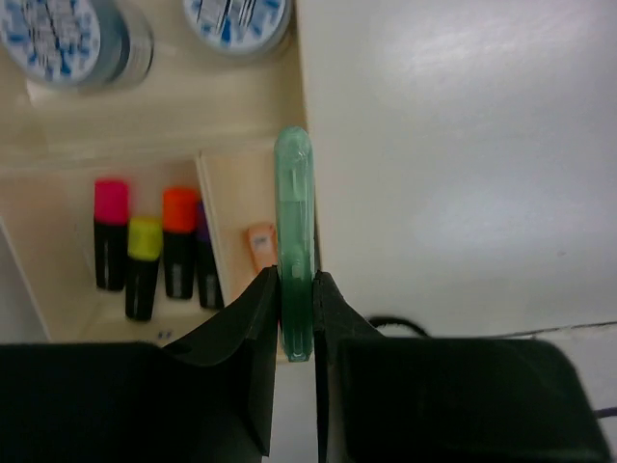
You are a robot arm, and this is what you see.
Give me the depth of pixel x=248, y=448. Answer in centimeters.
about 7.8 centimetres

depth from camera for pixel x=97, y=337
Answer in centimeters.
about 33.6 centimetres

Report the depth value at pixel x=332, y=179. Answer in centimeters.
about 32.2 centimetres

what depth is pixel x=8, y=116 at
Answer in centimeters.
about 27.3 centimetres

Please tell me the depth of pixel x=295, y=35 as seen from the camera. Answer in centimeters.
about 28.2 centimetres

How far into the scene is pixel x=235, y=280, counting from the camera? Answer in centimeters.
about 30.2 centimetres

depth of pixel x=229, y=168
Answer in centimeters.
about 30.9 centimetres

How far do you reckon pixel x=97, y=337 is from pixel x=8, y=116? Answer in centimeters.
about 19.2 centimetres

